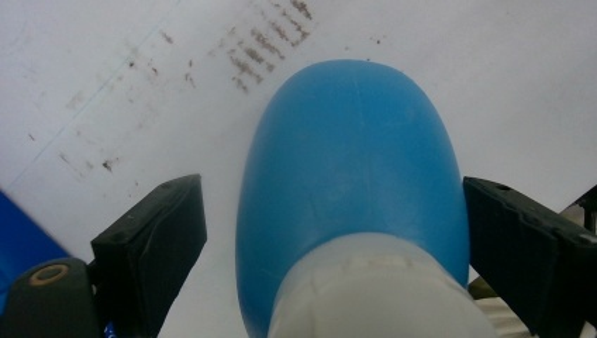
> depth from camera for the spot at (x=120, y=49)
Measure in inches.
8.4 inches
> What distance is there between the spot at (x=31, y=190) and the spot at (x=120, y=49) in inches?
5.0 inches
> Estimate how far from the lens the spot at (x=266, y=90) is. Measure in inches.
8.6 inches
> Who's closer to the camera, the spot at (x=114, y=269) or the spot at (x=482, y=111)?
the spot at (x=114, y=269)
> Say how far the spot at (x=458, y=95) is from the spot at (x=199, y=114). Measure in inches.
7.3 inches
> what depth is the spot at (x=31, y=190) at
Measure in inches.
9.1 inches
